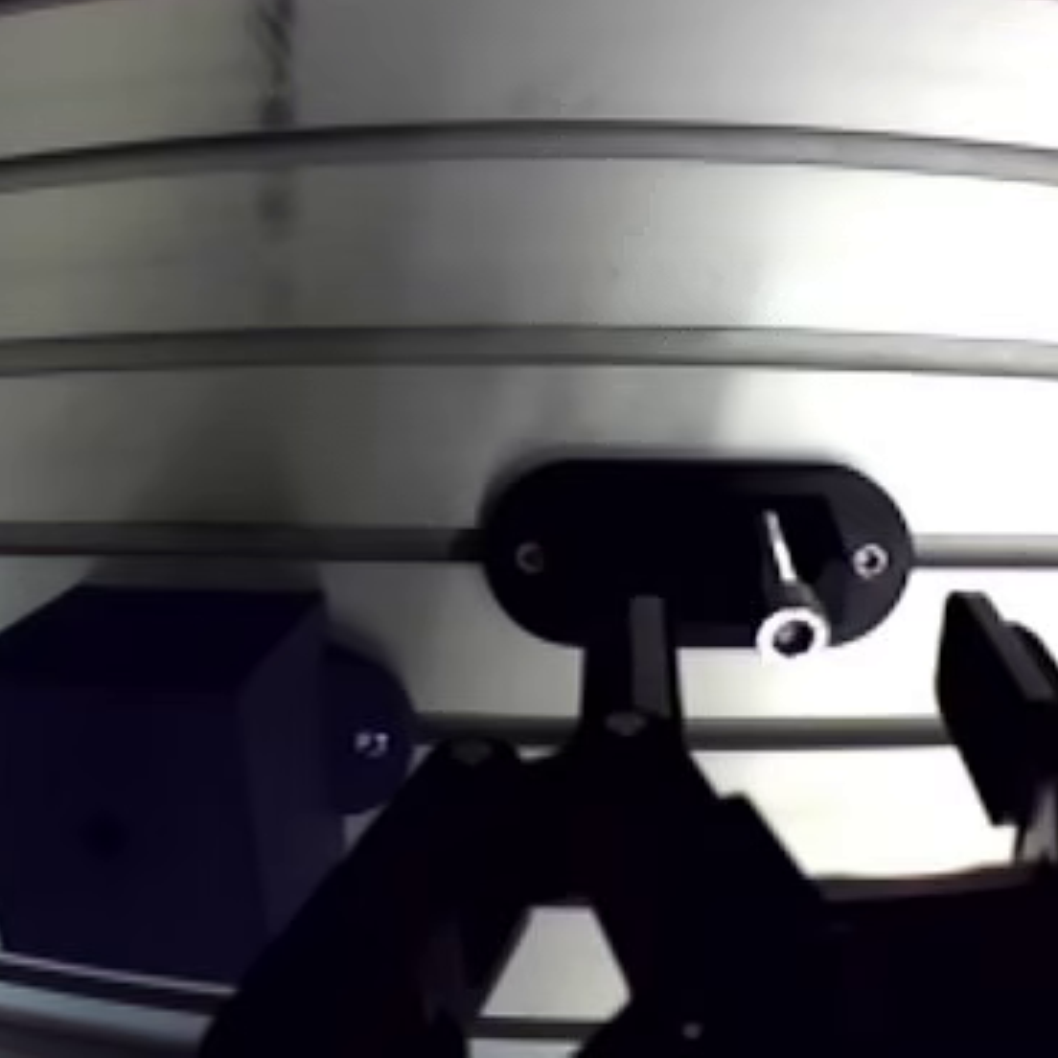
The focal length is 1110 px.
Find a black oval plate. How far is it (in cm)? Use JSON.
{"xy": [613, 539], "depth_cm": 25.7}
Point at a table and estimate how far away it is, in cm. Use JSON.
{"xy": [840, 234], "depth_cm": 25.7}
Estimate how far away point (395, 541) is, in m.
0.28
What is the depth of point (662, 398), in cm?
26.7
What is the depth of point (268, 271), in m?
0.26
